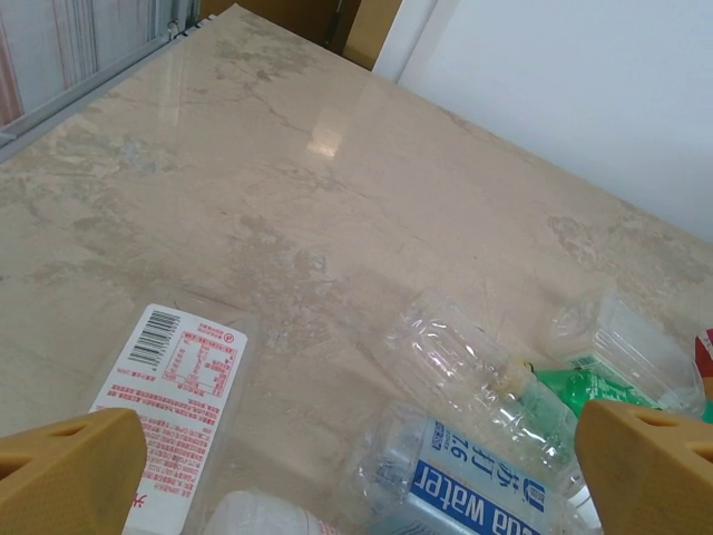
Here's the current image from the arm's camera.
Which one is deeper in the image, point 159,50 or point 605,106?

It's point 605,106.

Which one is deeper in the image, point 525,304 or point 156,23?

It's point 156,23.

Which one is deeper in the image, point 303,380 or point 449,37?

It's point 449,37.

